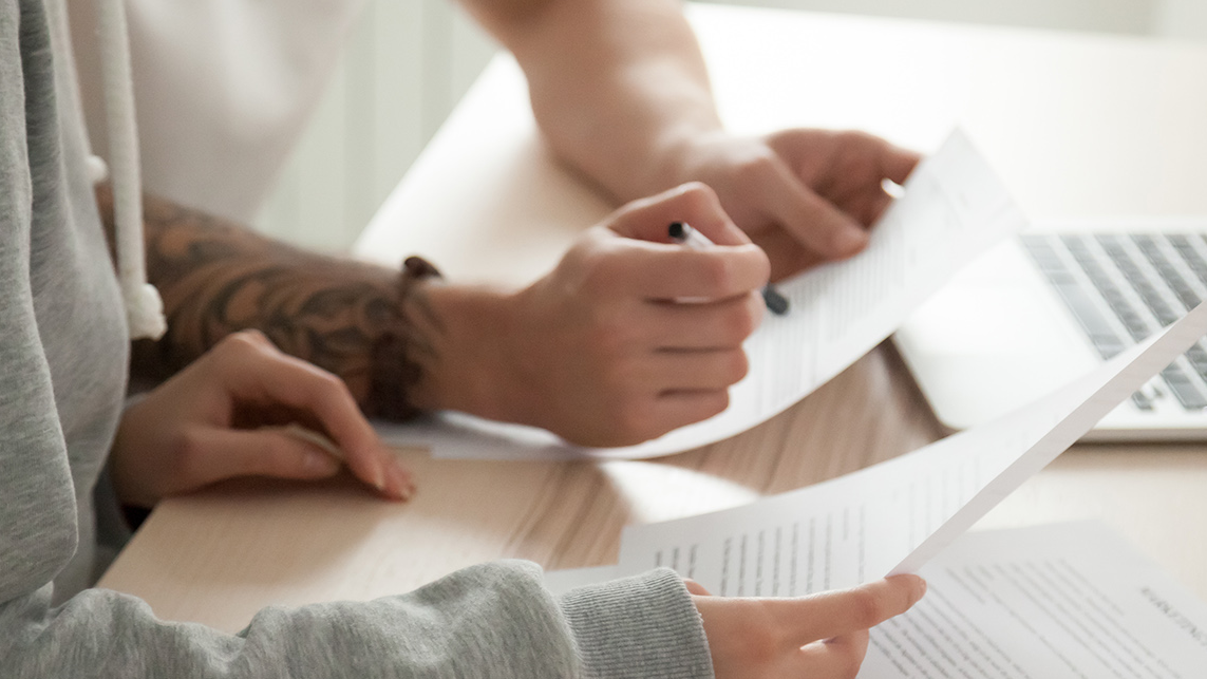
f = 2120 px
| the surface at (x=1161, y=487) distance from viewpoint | 92.1 cm |
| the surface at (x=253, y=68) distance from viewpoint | 126.9 cm |
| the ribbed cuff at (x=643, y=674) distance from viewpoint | 74.5 cm |
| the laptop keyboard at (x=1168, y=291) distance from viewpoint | 104.7 cm |
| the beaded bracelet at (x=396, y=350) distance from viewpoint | 98.1 cm |
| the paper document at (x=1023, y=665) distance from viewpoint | 80.3 cm |
